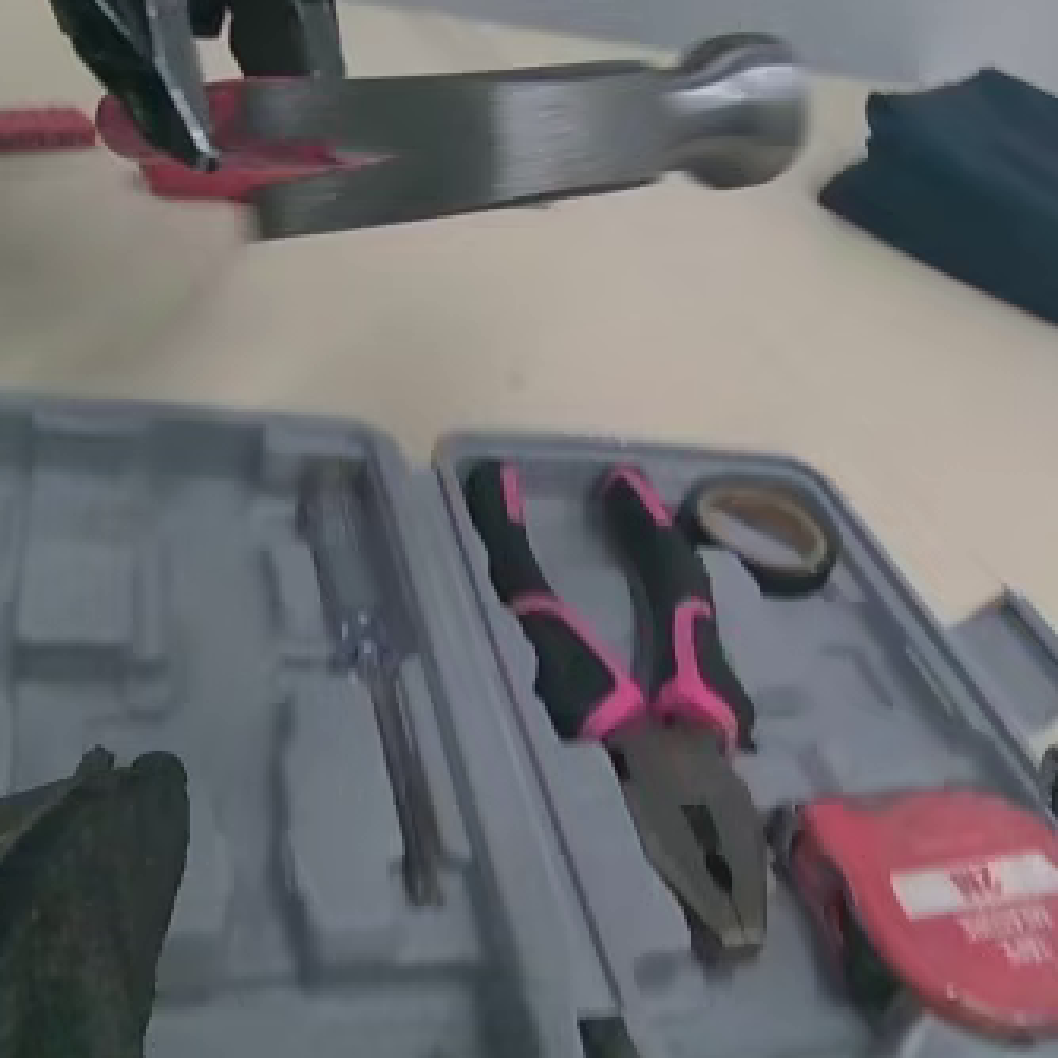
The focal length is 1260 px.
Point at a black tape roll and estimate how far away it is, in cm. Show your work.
Pixel: (761, 517)
Edges: (704, 481), (829, 574)
Size in pixels = √((829 − 704)² + (574 − 481)²) = 156 px
True size ≈ 4.4 cm
Distance = focal length × true size / size in pixels = 1260 × 4.4 / 156 = 35.5 cm
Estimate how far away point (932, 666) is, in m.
0.316
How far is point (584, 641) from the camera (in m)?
0.278
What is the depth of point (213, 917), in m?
0.202
